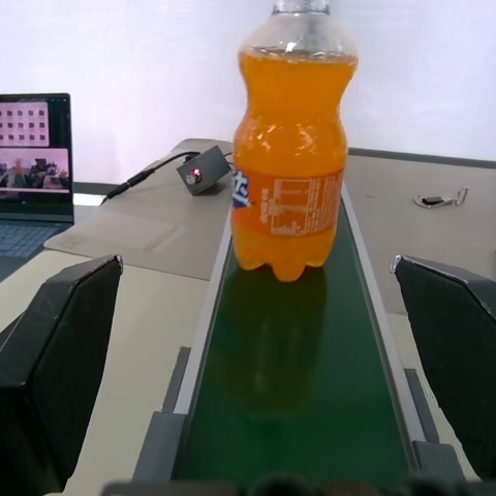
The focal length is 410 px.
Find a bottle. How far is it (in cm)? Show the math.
Pixel: (292, 176)
Endpoints: (235, 136), (346, 143)
Size in pixels = sqrt((346 - 235)**2 + (143 - 136)**2) = 111 px
Physical size ~ 6.0 cm
Depth = focal length * physical size / size in pixels = 410 * 6.0 / 111 = 22.2 cm
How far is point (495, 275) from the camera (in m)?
0.35
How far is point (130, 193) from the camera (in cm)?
51.6
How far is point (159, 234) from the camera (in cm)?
42.5
